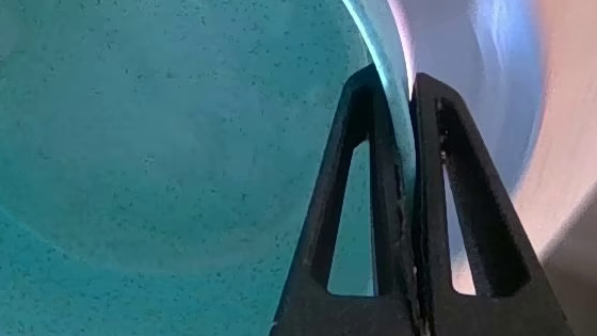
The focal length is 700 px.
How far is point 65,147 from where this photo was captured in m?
0.20

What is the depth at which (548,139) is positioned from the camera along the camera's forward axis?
12.53 inches

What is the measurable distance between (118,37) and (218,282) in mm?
72

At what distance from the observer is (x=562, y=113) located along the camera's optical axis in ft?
1.03

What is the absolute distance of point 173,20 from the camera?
176mm

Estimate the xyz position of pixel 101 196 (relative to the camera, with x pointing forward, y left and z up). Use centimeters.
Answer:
(20.2, 5.6, -0.8)

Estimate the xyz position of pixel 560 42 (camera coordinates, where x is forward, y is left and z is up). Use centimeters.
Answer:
(29.6, -11.5, 5.5)

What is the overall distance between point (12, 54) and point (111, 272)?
66 mm

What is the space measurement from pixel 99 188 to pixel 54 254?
2.3 centimetres

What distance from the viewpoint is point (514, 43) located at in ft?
0.93

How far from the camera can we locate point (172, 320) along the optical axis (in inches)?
7.61

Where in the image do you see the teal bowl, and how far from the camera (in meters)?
(47, 111), 0.191 meters

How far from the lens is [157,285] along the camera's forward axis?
7.91 inches

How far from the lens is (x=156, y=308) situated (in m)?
0.20
